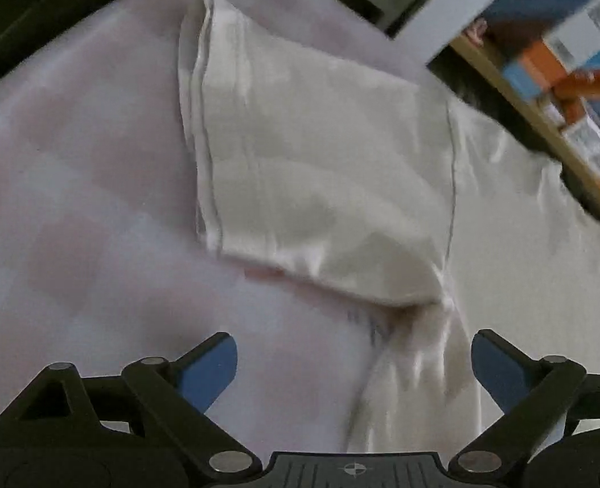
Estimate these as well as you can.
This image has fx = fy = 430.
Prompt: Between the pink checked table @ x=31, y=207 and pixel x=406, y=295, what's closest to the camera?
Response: Pretty sure it's the pink checked table @ x=31, y=207.

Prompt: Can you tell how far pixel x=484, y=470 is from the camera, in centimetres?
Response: About 5.5 centimetres.

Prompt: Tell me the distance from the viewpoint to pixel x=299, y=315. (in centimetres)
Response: 18.4 centimetres.

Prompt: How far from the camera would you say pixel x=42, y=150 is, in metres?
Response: The depth is 0.153 metres.

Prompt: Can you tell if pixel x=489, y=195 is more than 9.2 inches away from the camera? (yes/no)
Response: yes

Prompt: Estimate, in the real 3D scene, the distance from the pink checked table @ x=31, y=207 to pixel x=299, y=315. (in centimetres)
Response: Close to 12.2 centimetres.

